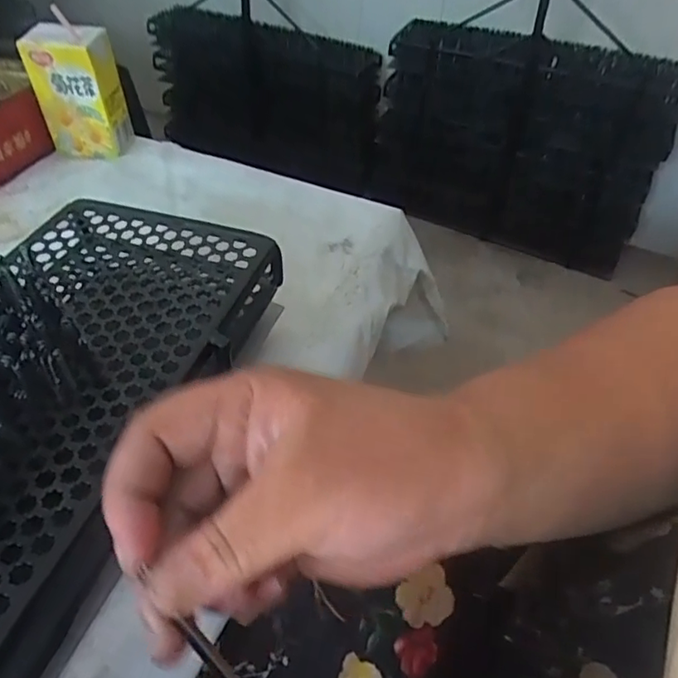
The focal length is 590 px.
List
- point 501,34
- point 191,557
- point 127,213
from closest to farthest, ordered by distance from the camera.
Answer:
point 191,557
point 127,213
point 501,34

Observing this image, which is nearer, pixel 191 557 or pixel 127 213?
pixel 191 557

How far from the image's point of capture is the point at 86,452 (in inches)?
9.71

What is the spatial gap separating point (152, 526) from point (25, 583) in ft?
0.223

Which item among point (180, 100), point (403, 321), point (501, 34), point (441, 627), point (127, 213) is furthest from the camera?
point (180, 100)

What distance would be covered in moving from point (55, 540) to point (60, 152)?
441mm

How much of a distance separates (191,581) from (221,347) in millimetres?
136

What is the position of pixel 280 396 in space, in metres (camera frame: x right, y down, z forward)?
(-0.020, 0.019, 0.195)

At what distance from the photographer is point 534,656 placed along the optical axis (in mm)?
245

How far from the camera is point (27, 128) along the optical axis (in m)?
0.522

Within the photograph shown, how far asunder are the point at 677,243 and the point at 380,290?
47.16 inches

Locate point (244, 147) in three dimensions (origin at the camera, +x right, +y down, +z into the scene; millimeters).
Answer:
(-243, -493, 1492)

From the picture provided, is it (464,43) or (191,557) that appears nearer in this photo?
(191,557)

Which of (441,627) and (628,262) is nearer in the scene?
(441,627)

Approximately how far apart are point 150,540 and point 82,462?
83 mm

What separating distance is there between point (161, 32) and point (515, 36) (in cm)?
81.1

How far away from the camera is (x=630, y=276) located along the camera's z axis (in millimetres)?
1335

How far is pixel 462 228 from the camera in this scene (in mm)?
1472

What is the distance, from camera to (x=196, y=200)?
51.1 cm

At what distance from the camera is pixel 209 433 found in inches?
7.61

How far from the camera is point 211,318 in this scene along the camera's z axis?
0.305 metres

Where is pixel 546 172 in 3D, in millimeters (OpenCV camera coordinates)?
(453, -364, 1303)

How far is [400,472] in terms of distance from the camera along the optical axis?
185mm
